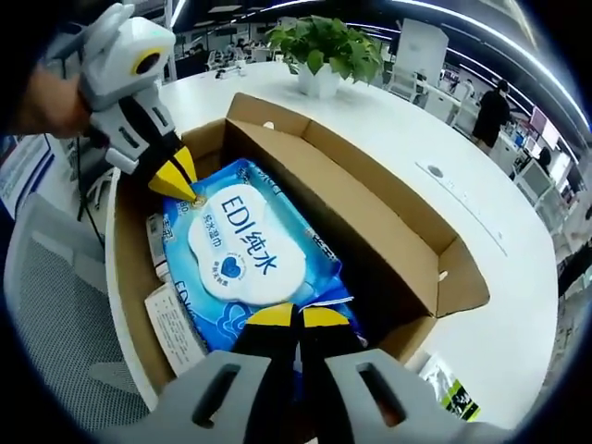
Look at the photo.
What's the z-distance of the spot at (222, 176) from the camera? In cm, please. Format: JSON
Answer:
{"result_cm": 17.8}
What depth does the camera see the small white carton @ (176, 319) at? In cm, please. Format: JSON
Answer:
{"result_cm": 9.7}
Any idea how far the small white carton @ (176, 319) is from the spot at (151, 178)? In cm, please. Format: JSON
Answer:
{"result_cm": 11.2}
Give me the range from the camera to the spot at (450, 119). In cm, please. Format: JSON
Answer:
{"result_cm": 186.3}
